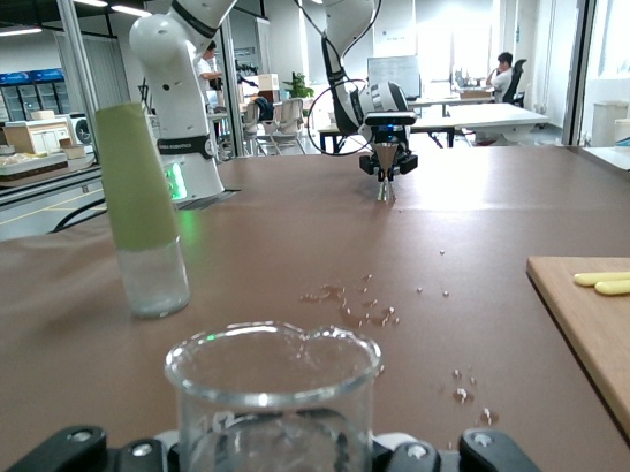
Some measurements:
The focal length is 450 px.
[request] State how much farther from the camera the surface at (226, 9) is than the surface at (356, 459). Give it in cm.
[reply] 86.1
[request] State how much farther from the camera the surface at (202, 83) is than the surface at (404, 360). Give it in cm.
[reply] 63.7
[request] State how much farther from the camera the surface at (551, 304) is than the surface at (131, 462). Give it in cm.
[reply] 34.7
